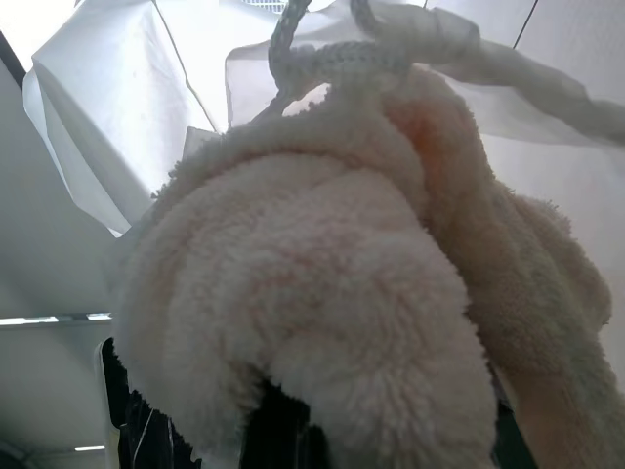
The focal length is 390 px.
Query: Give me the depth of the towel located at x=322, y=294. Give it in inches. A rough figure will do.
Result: 2 inches or so.
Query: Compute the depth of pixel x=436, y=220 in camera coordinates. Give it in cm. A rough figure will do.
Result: I'd estimate 7 centimetres.
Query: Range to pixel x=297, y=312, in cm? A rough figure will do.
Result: I'd say 5 centimetres.
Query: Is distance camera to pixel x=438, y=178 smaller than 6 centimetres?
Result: no
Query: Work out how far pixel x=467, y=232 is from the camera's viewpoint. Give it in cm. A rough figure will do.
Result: About 8 centimetres.
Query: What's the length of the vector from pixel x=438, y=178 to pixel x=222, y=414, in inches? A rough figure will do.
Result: Around 2 inches, point to point.
